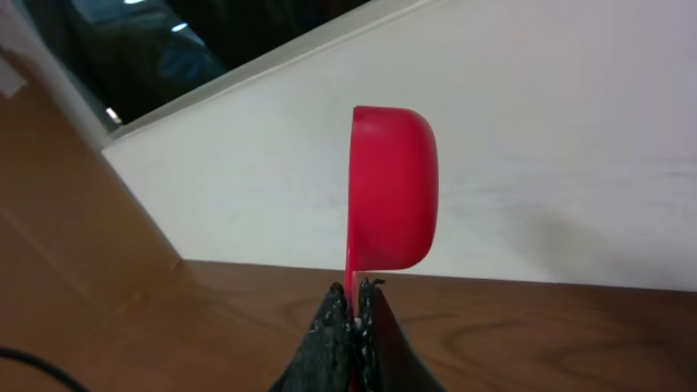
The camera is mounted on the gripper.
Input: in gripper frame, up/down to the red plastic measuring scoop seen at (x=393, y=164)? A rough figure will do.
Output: 4 cm up
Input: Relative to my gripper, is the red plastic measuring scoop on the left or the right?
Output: Right
